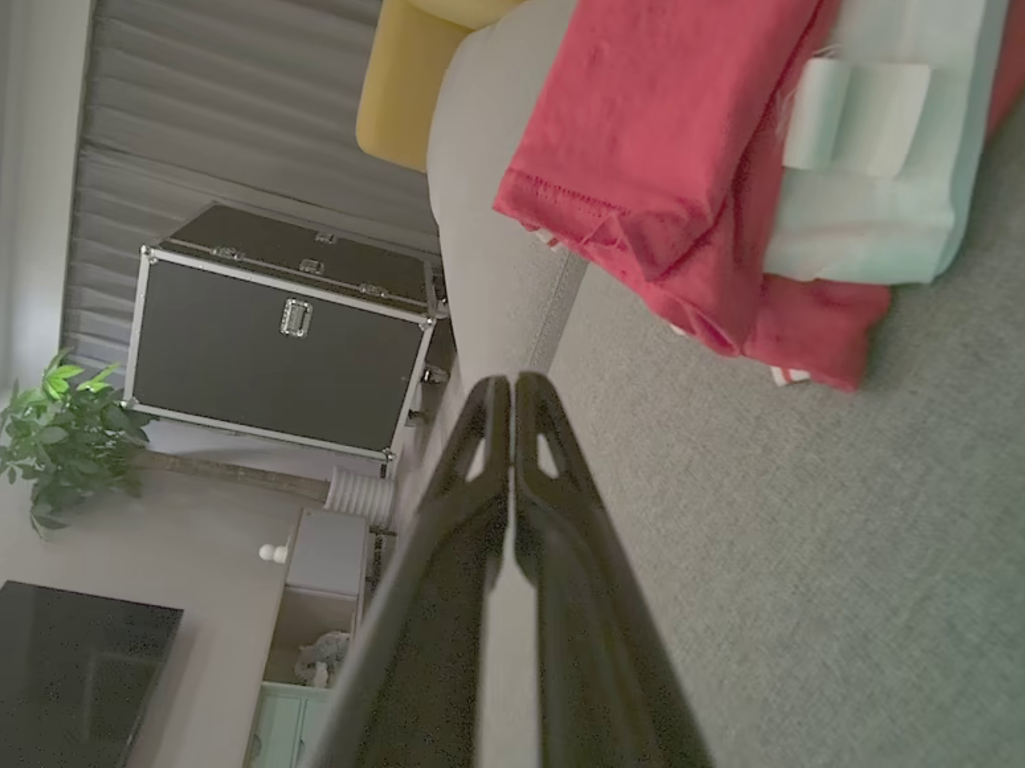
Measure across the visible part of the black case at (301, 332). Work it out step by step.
Physical span ≈ 117.5 cm
Edge pixels: (137, 299), (425, 358)
Span in the image = √((425 - 137)² + (358 - 299)²) = 294 px
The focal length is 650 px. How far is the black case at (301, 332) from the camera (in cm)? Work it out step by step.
Distance = focal length × physical span / span in the image = 650 × 117.5 / 294 = 259.8 cm
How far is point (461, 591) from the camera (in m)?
0.068
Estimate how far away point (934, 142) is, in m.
0.142
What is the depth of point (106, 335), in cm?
381.0
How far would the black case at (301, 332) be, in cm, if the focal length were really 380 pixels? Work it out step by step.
Distance = focal length × physical span / span in the image = 380 × 117.5 / 294 = 151.9 cm
